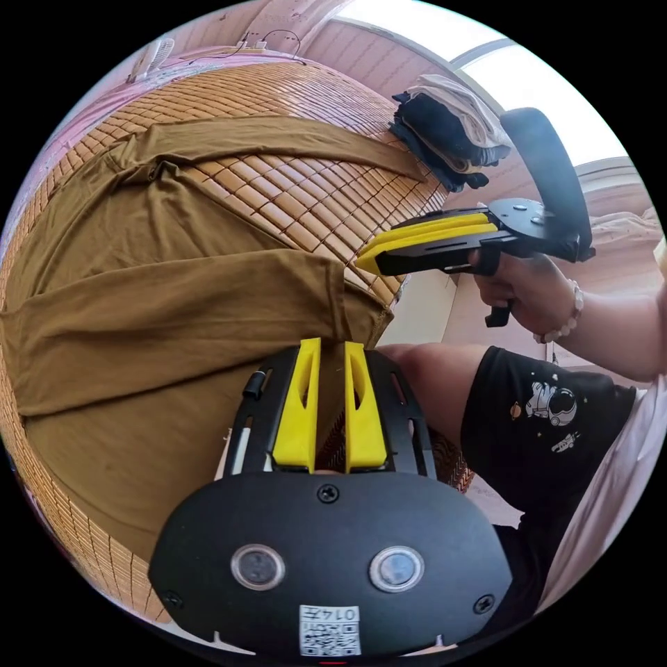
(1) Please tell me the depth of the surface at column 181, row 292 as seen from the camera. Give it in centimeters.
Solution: 16.2
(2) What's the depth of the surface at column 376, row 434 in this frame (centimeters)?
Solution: 6.9
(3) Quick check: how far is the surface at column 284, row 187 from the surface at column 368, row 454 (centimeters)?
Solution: 33.6
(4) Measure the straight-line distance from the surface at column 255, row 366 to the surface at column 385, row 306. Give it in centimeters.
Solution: 20.5
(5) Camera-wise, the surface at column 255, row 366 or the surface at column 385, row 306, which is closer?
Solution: surface at column 255, row 366
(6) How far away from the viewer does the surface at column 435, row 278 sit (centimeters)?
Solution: 147.1
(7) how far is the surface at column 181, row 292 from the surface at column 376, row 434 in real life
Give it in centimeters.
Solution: 21.6
